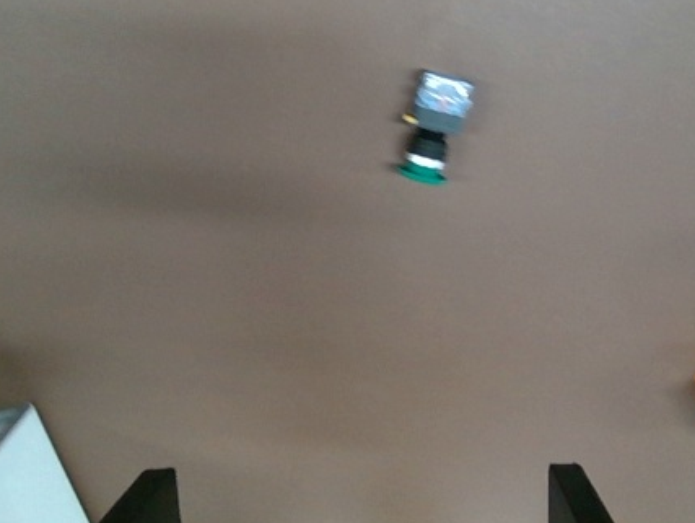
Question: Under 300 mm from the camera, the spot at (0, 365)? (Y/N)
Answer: N

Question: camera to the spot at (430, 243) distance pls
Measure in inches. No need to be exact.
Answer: 20 in

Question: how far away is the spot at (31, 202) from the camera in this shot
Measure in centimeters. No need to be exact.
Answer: 51 cm

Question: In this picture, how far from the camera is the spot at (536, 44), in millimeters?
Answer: 444 mm

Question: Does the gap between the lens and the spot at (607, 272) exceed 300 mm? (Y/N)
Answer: Y

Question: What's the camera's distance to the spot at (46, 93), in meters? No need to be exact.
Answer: 0.48 m

